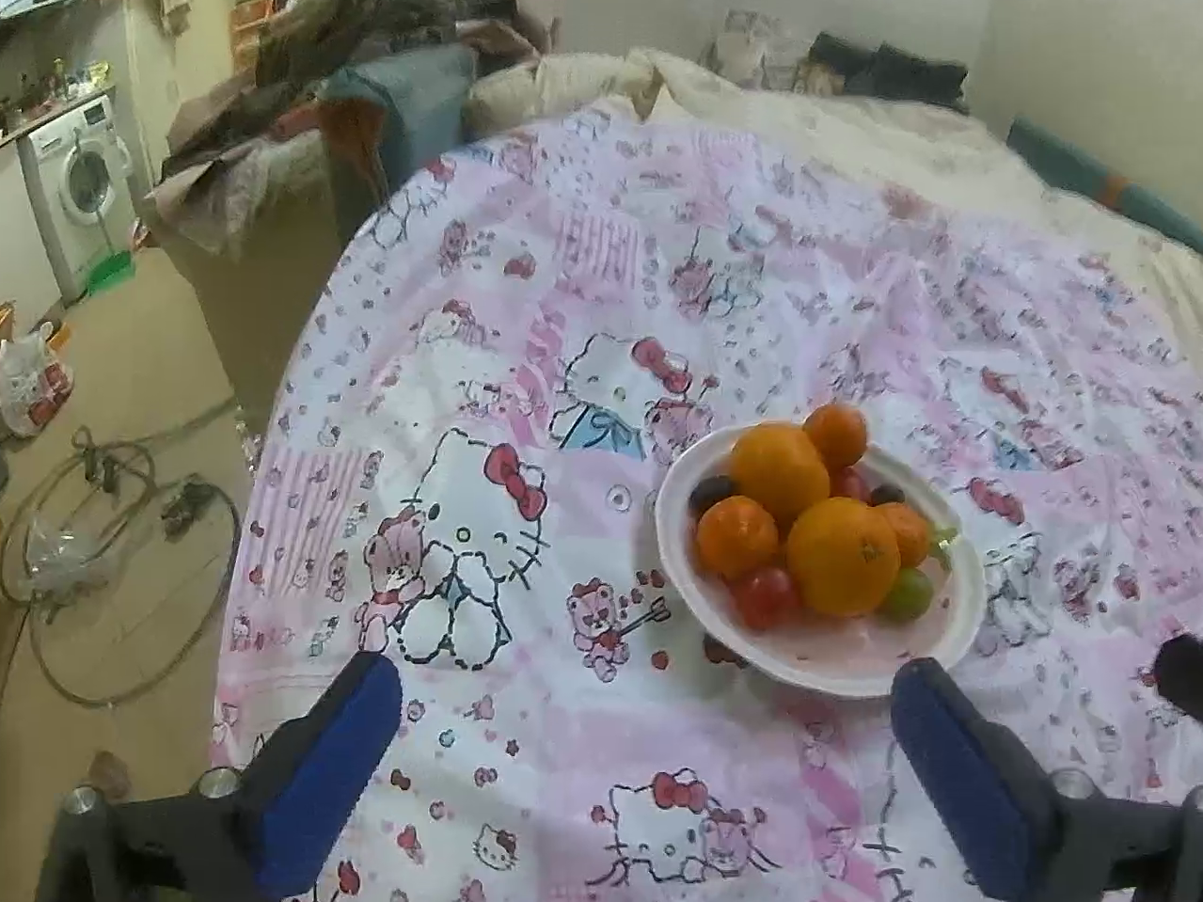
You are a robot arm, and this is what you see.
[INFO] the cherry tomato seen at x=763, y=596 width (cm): 3.1
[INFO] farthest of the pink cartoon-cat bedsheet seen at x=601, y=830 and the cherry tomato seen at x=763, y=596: cherry tomato
